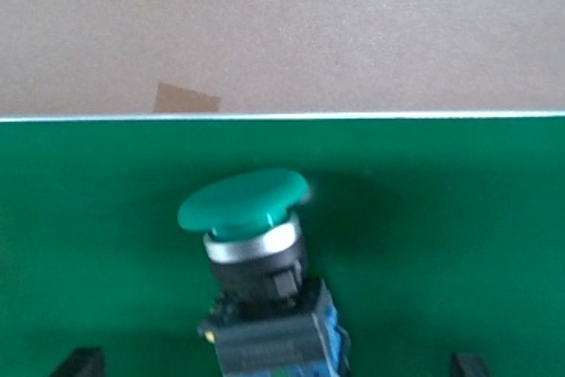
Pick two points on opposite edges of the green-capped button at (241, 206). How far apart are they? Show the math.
Actual span ~ 4.0 cm
Edges: (178, 221), (307, 192)
Span in pixels = sqrt((307 - 178)**2 + (221 - 192)**2) = 132 px
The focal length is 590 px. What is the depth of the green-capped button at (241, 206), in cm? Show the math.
Depth = focal length * actual span / span in pixels = 590 * 4.0 / 132 = 17.9 cm
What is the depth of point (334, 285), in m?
0.192
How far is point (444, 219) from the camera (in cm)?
18.6
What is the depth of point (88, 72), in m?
0.269
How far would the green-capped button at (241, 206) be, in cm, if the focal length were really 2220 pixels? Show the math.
Depth = focal length * actual span / span in pixels = 2220 * 4.0 / 132 = 67.3 cm
